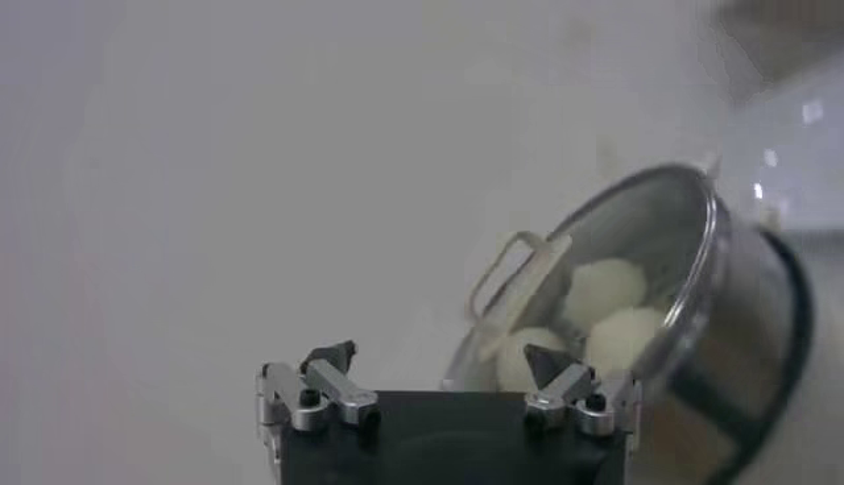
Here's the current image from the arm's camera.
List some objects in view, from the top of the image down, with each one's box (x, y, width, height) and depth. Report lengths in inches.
1. white ball: [563, 258, 85, 75]; 16.9 in
2. white ball: [496, 327, 68, 66]; 16.5 in

